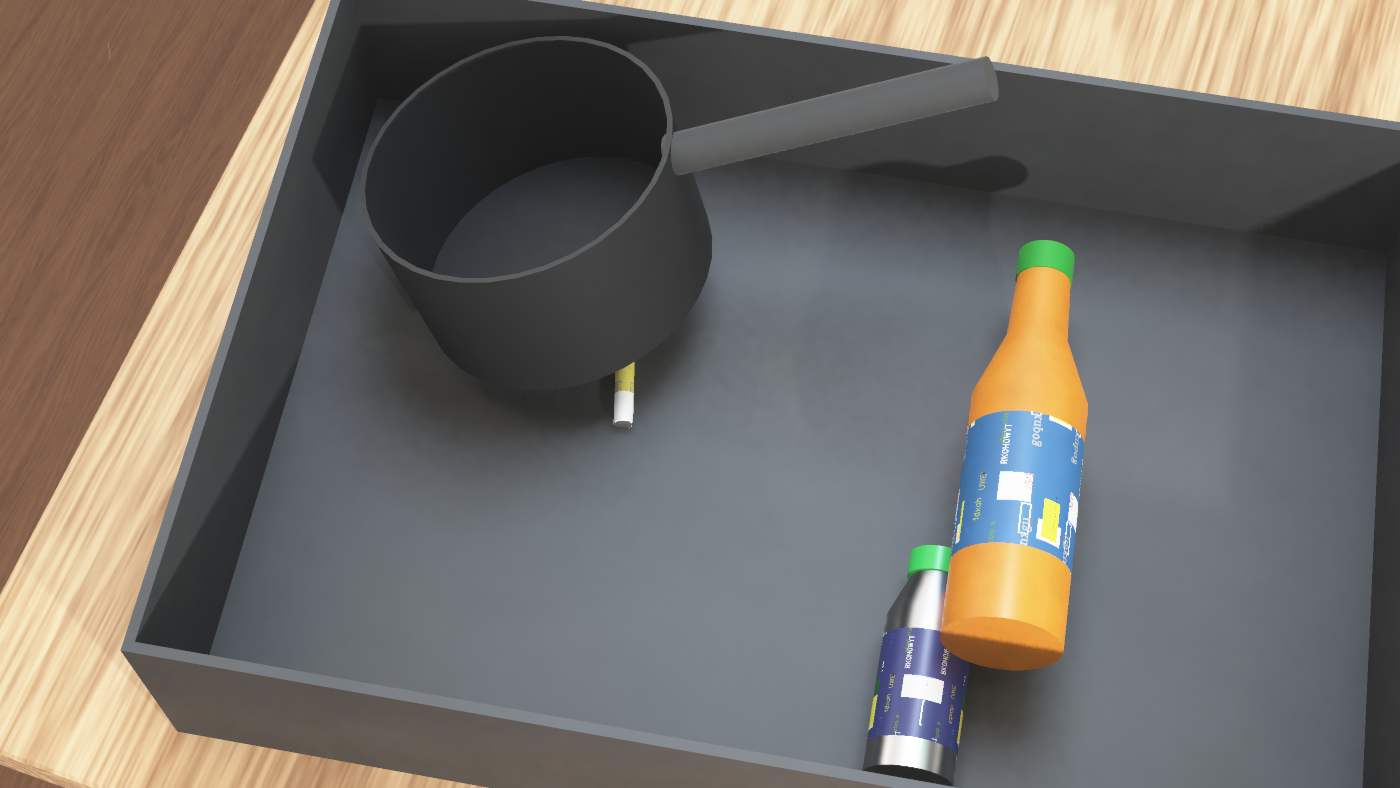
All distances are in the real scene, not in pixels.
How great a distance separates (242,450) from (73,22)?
4.486ft

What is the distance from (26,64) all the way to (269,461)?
51.35 inches

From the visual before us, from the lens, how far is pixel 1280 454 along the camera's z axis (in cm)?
116.0

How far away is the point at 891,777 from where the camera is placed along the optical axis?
95.9 centimetres

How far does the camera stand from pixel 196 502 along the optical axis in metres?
1.05

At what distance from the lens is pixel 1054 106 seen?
115.1 cm

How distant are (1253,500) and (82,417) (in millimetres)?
1322

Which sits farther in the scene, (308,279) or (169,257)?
(169,257)

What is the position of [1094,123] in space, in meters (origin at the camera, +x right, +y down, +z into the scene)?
(0.213, -0.146, 1.158)

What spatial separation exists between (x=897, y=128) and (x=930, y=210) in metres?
0.06

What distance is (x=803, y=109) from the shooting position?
1.06 m

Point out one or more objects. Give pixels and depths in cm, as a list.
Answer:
- pot [562,177]: 122.2 cm
- bottle [917,681]: 105.5 cm

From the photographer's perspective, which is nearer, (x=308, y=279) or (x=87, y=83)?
(x=308, y=279)

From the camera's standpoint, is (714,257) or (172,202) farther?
(172,202)

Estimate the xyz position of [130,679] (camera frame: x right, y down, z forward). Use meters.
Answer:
(-0.294, 0.147, 1.106)

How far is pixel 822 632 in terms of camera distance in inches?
43.86

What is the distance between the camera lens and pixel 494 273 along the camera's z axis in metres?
1.19

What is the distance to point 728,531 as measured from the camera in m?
1.14
